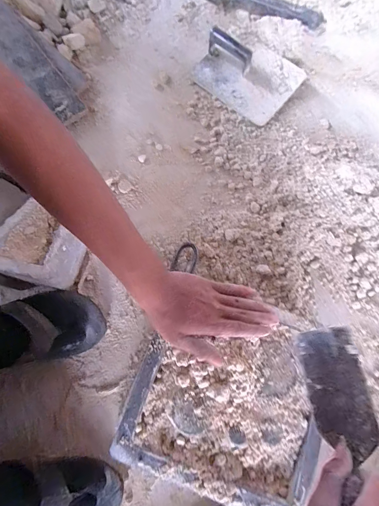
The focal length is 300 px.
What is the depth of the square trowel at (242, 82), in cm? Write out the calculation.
Opposite edges: (210, 30), (299, 86)
True span ≈ 22.5 cm
Apparent span = √((299 - 210)² + (86 - 30)²) = 105 px
Depth = focal length · true span / apparent span = 300 · 22.5 / 105 = 64.3 cm
